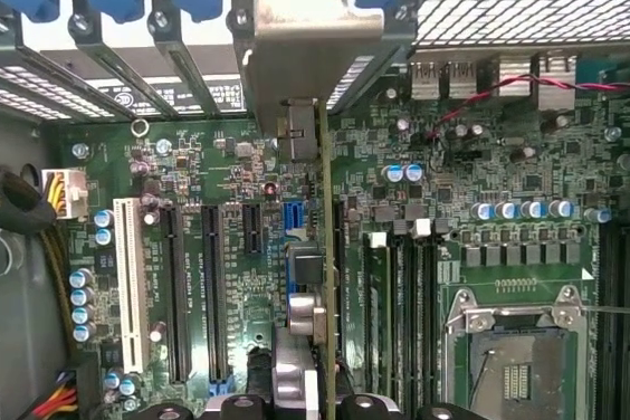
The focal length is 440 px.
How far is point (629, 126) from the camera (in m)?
0.223
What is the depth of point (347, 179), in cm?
22.2
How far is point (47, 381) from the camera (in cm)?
21.0
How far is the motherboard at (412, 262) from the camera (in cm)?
22.7
